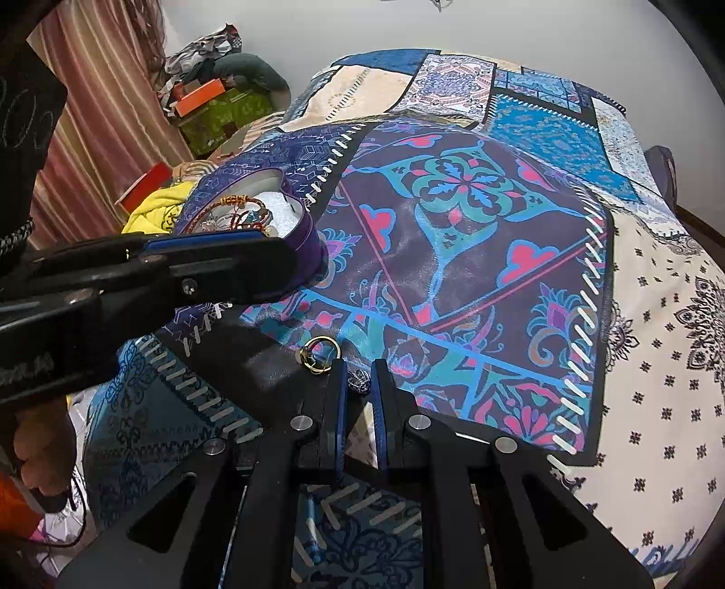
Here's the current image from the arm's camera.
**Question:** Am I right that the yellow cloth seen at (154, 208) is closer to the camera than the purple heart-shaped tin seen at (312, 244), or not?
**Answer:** No.

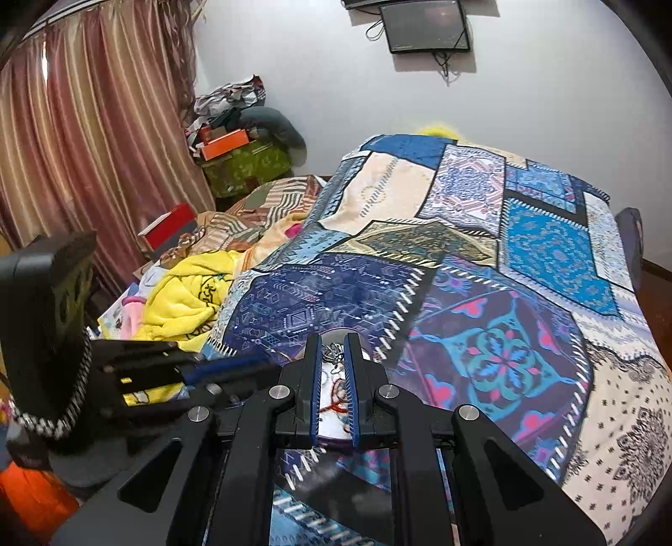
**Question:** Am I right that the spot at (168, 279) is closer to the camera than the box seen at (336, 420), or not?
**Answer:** No.

